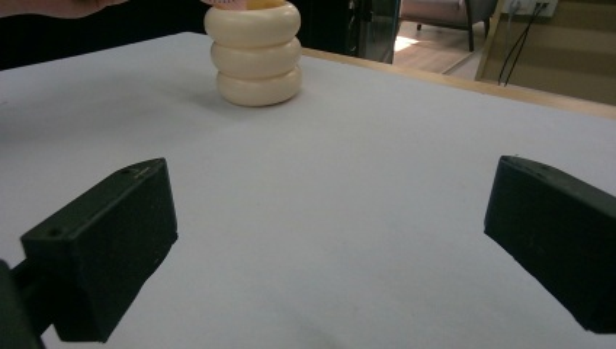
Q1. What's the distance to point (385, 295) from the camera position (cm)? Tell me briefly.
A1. The camera sees point (385, 295) at a depth of 16.4 cm.

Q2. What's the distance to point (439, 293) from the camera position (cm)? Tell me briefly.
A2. The camera sees point (439, 293) at a depth of 16.5 cm.

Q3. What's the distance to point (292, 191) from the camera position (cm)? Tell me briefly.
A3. The camera sees point (292, 191) at a depth of 23.6 cm.

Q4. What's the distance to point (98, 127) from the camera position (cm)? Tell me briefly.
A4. The camera sees point (98, 127) at a depth of 32.7 cm.

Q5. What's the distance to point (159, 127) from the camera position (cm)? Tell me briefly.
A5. The camera sees point (159, 127) at a depth of 32.4 cm.

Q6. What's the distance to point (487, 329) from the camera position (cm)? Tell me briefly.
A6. The camera sees point (487, 329) at a depth of 14.8 cm.

